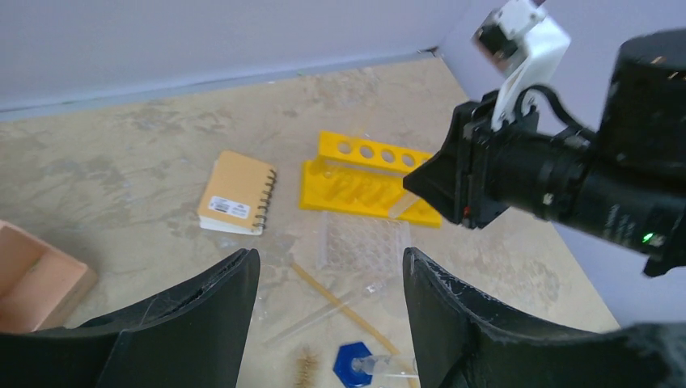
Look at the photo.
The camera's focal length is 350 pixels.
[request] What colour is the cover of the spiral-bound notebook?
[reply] The notebook's cover is tan.
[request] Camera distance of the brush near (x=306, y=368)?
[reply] About 41.8 centimeters.
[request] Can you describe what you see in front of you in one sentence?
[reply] Between two black gripper fingers I see a table with a yellow rack, a tan notebook, clear plastic items, a thin wooden-coloured stick and part of an open box, with a black and white robot arm reaching in from the right.
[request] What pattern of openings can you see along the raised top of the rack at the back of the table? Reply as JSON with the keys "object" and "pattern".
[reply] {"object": "rack", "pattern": "a row of round holes"}
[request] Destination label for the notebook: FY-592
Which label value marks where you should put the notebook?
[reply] The notebook should go to FY-592.
